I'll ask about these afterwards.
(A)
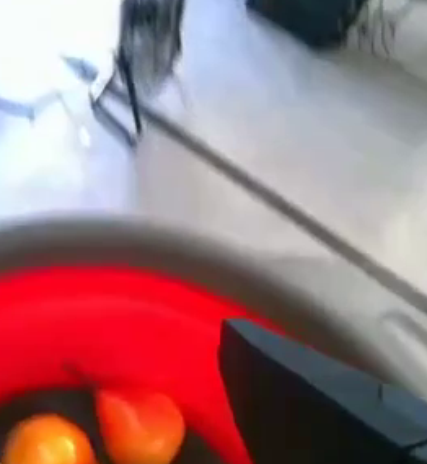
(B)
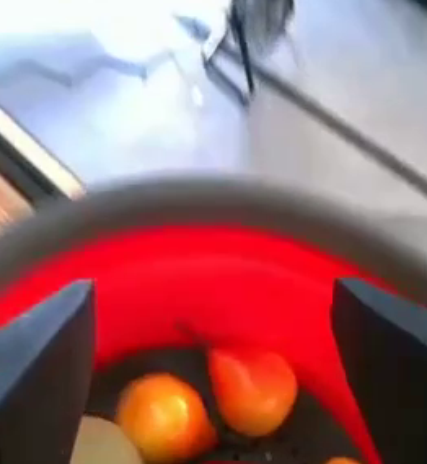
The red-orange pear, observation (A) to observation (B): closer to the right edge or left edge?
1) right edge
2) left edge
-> 1) right edge
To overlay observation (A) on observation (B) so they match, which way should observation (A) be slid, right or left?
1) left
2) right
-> 2) right
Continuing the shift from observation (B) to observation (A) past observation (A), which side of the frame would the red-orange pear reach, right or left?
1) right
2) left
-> 2) left
